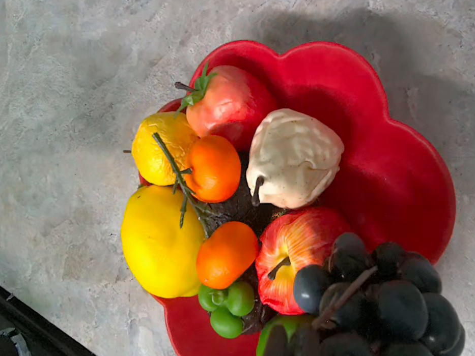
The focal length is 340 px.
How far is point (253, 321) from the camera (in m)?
0.251
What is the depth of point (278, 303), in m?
0.224
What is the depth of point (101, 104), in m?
0.393
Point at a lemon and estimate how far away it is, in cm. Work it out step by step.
Position in the image: (162, 246)
Edges: (156, 295), (168, 186)
Span in pixels = sqrt((168 - 156)^2 + (295 - 186)^2) = 110 px
Real span ≈ 7.9 cm
Distance from the camera = focal length * real span / span in pixels = 340 * 7.9 / 110 = 24.4 cm
